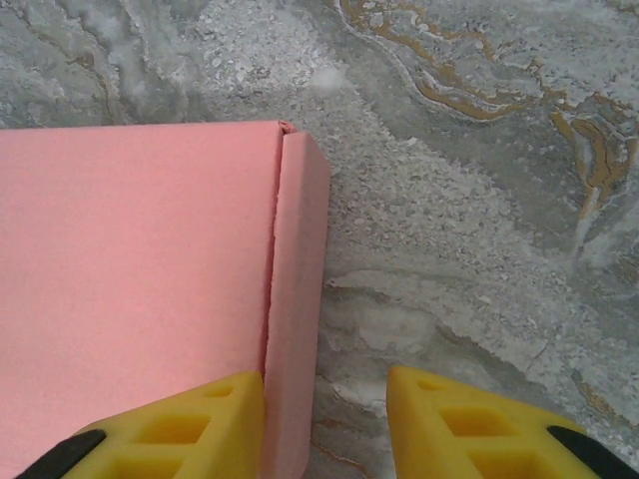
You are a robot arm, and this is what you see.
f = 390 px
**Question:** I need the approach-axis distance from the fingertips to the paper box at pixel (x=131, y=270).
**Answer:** 2.8 cm along the approach axis.

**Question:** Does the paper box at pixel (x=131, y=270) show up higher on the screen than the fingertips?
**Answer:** Yes.

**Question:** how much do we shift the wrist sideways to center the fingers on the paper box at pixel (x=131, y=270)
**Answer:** Probably 5.5 cm to the left.

